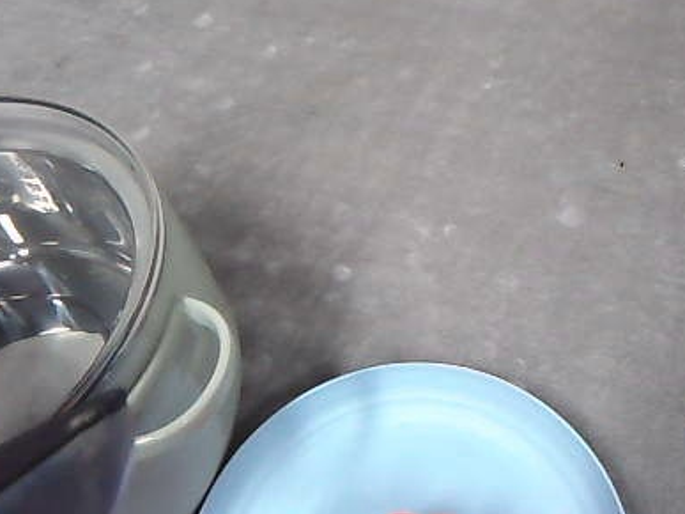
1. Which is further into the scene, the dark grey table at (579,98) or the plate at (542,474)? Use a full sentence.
Of the dark grey table at (579,98) and the plate at (542,474), the one sitting further away is the dark grey table.
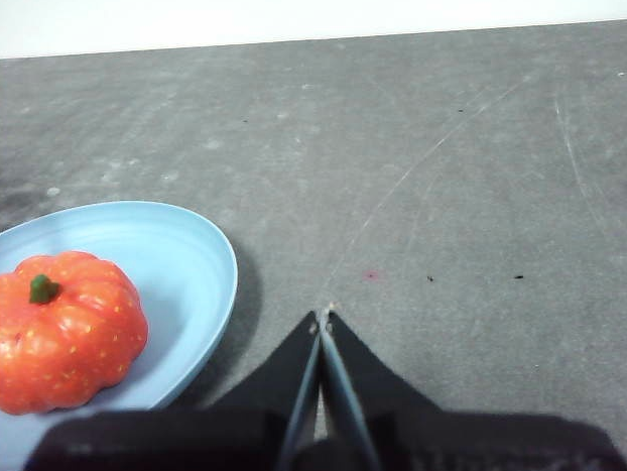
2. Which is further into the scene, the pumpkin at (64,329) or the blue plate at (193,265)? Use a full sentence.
Of the pumpkin at (64,329) and the blue plate at (193,265), the one sitting further away is the blue plate.
